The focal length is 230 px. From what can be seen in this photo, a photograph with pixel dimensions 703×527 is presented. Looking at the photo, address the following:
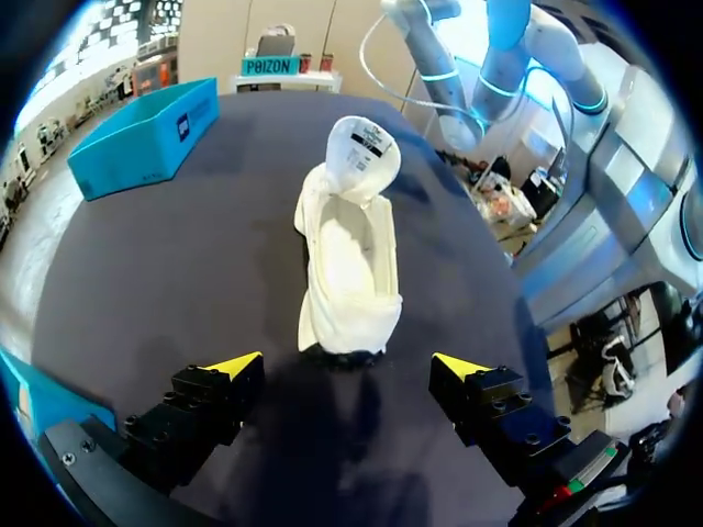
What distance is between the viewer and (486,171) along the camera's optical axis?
1.774 metres

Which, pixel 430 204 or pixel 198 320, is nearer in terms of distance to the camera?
pixel 198 320

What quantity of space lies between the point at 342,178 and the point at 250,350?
0.669 feet

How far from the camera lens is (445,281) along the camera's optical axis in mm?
317

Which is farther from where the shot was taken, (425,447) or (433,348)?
(433,348)

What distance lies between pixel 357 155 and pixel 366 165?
0.044ft

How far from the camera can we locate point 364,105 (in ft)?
2.353

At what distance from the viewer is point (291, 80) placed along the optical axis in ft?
3.877

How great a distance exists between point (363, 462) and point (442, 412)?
105mm

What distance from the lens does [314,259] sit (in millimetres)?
189

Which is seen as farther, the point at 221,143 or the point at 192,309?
the point at 221,143

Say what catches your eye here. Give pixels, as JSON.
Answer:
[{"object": "shoe", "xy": [348, 257]}]

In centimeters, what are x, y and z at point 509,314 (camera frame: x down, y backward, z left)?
(7.4, -30.9, -26.0)

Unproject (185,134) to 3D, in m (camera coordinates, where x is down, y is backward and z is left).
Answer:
(-0.288, -0.341, 0.351)

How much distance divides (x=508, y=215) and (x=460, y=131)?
1.792 metres

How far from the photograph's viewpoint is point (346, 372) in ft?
0.740

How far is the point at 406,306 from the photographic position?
282 mm

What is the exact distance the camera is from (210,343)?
20.9cm
